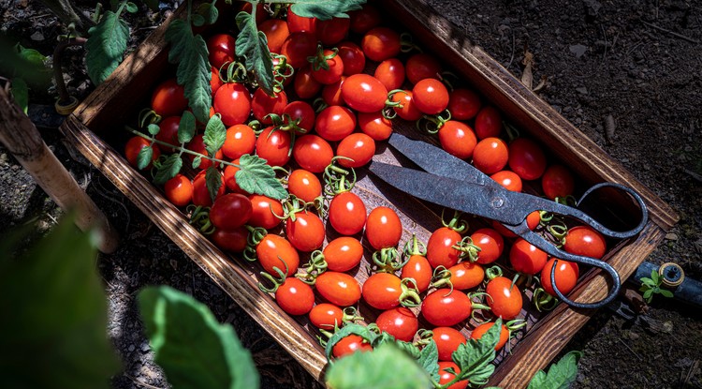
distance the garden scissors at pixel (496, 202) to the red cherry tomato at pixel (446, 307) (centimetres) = 7.8
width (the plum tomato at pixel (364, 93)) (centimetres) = 2.6
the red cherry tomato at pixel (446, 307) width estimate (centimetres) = 2.6
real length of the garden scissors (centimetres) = 18.4
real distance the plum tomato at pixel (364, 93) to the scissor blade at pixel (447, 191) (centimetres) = 8.9
